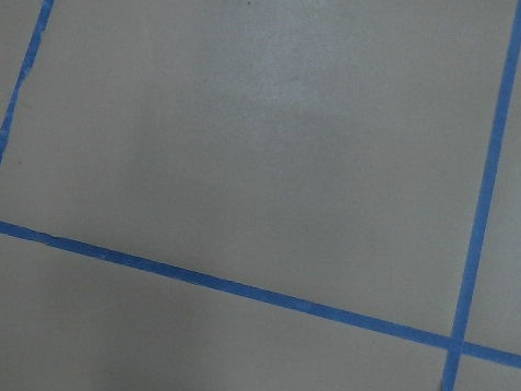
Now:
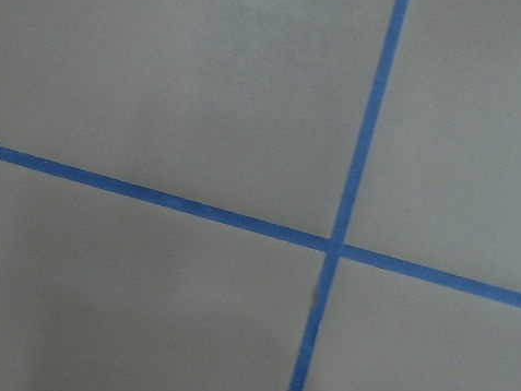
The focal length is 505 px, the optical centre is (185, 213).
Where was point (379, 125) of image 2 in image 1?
[490, 228]
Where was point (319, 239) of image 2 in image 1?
[440, 338]
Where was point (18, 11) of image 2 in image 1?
[151, 134]
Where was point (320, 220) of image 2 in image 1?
[440, 319]
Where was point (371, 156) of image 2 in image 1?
[485, 258]
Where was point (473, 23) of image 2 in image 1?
out of view
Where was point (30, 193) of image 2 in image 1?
[170, 300]
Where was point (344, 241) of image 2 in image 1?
[465, 339]
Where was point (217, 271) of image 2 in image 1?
[347, 370]
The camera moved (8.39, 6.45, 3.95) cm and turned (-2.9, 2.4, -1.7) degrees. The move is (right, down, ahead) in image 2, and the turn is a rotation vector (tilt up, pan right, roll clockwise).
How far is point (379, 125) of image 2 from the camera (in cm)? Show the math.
Match in image 1: (490, 228)
Lens distortion: small
Without the rotation = (490, 228) rotated by (2.9, -2.4, 1.7) degrees = (461, 211)
Disparity in y = 211 - 125 = 86 px
Pixels from centre = 211 - 213 = -2 px
Depth = (focal length * move down - pixels from centre * move ahead) / disparity = (505 * 6.45 - (-2) * 3.95) / 86 = (3257.25 - (-7.9)) / 86 = 3265.15 / 86 = 38.0 cm
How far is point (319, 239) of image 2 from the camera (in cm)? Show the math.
Match in image 1: (440, 338)
Lens distortion: small
Without the rotation = (440, 338) rotated by (2.9, -2.4, 1.7) degrees = (408, 316)
Disparity in x = 408 - 319 = 89 px
Pixels from centre = 408 - 185 = 223 px
Depth = (focal length * move right - pixels from centre * move ahead) / disparity = (505 * 8.39 - 223 * 3.95) / 89 = (4236.95 - 880.85) / 89 = 3356.1 / 89 = 37.7 cm
